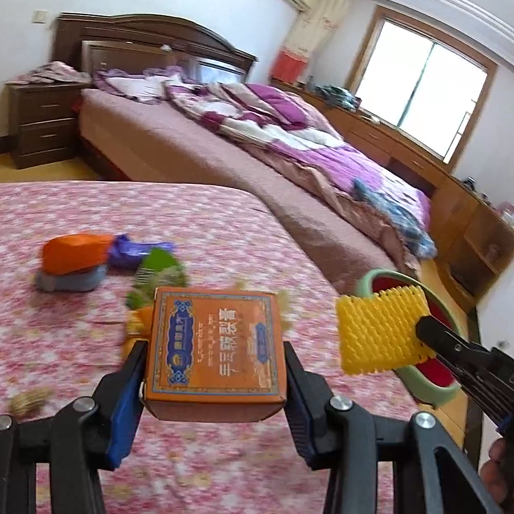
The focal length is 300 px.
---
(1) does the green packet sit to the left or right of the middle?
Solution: left
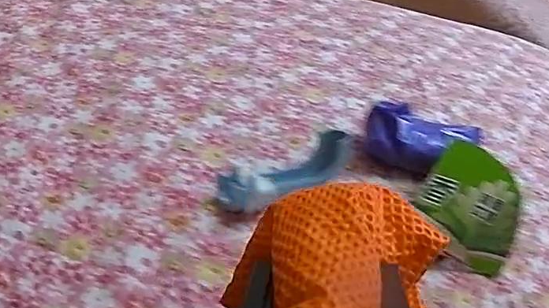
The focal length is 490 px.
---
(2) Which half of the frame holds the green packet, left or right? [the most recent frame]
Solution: right
